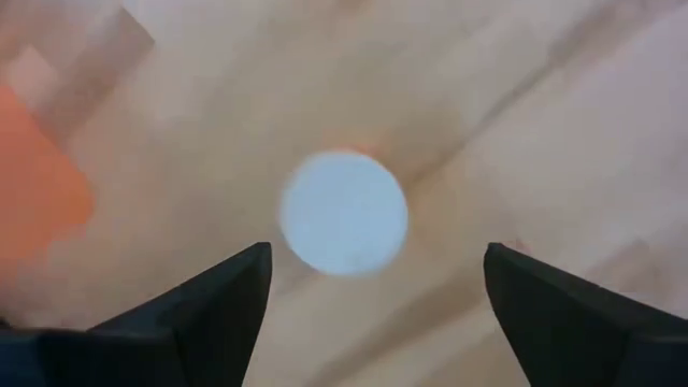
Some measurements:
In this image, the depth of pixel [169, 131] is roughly 0.186 m.
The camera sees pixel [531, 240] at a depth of 0.188 m.
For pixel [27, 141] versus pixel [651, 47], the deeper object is pixel [27, 141].
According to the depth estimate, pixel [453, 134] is 0.177 m from the camera.
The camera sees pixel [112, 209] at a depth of 0.199 m.
